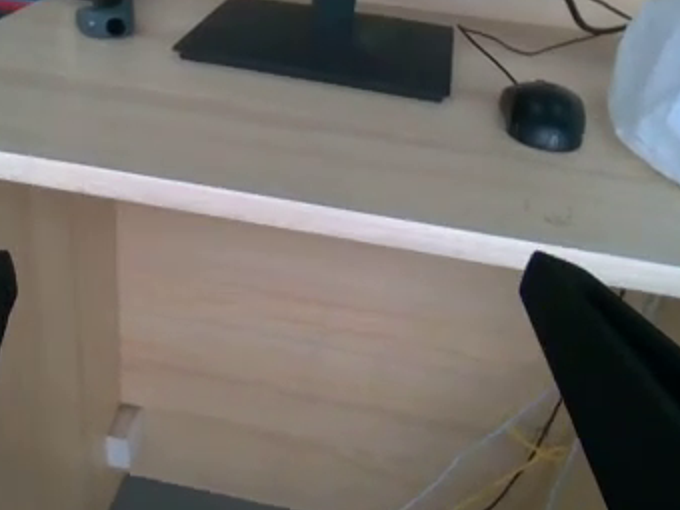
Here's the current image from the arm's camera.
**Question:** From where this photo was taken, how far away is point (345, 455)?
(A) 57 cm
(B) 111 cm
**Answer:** B

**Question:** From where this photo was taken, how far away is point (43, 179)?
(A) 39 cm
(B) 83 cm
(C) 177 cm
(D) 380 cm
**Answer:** A

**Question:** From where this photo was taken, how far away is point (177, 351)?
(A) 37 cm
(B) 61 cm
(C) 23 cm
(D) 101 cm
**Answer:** D

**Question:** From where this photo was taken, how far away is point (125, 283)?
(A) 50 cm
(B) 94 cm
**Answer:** B

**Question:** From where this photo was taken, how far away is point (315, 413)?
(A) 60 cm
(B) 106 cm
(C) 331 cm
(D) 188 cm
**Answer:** B

